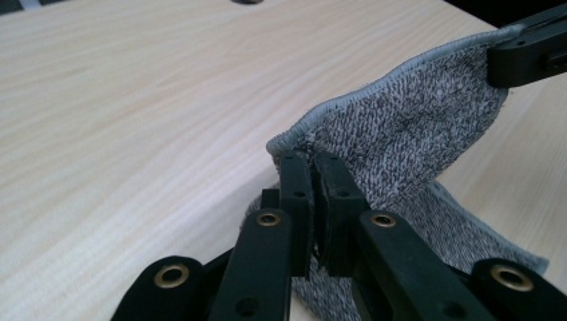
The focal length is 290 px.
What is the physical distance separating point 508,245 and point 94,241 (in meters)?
0.27

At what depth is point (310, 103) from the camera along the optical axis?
267 mm

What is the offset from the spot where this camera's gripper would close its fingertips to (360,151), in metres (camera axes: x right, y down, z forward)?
(0.021, -0.011, 0.003)

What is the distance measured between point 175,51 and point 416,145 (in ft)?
0.82

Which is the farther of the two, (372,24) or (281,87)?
(372,24)

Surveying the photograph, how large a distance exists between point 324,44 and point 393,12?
5.58 inches

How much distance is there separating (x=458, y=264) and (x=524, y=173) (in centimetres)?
13.1

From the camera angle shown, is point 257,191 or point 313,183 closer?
point 313,183

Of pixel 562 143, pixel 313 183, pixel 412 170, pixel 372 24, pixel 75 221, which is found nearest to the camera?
pixel 313 183

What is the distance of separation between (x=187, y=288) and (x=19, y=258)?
0.563 feet

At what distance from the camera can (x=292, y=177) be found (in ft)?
0.29

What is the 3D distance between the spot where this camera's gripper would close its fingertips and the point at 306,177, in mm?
25

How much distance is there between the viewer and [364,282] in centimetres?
7.2

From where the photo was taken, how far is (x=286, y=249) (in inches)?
2.41

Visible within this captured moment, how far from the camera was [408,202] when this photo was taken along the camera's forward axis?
208 mm

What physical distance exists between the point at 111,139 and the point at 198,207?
0.09 m

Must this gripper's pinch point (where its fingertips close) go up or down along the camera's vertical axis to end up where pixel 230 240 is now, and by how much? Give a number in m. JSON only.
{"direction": "down", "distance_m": 0.043}

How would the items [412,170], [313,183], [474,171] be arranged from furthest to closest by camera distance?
[474,171] > [412,170] > [313,183]

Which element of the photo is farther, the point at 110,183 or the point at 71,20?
the point at 71,20

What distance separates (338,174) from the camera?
0.291ft

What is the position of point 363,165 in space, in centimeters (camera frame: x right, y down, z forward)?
(3.3, 0.2, 12.1)

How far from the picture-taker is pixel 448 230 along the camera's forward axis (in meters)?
0.20

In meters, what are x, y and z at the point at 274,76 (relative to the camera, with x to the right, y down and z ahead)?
(-0.009, -0.081, 0.282)

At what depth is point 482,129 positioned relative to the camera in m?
0.14

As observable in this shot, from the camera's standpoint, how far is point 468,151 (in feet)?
0.85

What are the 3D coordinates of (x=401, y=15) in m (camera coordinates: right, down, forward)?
(0.159, -0.196, 0.389)

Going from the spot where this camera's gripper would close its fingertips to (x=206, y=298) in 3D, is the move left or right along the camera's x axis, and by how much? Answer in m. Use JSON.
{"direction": "left", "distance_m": 0.026}
